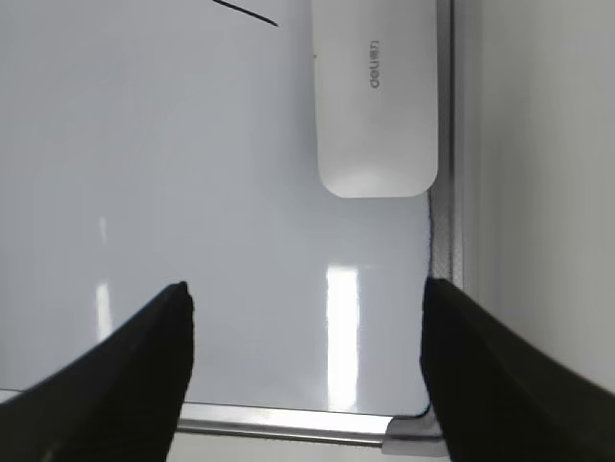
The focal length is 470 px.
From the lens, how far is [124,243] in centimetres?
30.1

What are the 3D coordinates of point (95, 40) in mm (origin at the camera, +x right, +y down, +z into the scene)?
(-133, -107, 296)

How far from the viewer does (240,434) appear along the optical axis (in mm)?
293

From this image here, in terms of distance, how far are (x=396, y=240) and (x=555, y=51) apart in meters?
0.136

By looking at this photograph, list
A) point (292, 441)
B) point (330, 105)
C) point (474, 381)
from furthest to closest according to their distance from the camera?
1. point (292, 441)
2. point (330, 105)
3. point (474, 381)

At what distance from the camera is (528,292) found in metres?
0.271

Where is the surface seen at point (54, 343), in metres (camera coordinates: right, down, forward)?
(-0.168, 0.085, 0.312)

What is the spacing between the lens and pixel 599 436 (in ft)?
0.198

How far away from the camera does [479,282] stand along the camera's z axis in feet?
0.899

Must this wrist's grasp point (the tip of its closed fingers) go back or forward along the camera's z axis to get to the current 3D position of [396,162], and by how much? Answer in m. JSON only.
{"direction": "forward", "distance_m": 0.133}

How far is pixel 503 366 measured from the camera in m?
0.080

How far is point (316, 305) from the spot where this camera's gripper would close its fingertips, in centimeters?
16.4

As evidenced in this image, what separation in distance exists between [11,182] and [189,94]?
5.29 inches

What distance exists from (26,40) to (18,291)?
16.2cm

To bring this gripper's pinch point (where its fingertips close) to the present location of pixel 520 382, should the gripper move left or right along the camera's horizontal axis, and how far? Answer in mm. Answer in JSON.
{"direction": "right", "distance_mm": 35}

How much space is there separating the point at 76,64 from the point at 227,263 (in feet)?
0.515

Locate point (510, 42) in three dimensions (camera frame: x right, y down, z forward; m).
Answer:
(0.112, -0.095, 0.266)

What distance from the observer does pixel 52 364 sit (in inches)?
12.32

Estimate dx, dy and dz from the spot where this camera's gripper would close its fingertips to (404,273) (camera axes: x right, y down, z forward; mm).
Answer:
(55, 9, 150)

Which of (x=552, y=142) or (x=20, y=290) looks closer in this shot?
(x=552, y=142)

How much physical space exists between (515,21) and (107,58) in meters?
0.243

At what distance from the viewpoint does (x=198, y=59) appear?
287mm

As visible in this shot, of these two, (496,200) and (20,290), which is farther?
(20,290)

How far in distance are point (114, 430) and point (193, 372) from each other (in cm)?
23.7

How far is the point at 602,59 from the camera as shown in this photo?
0.259m

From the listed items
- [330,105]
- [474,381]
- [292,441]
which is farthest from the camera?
[292,441]
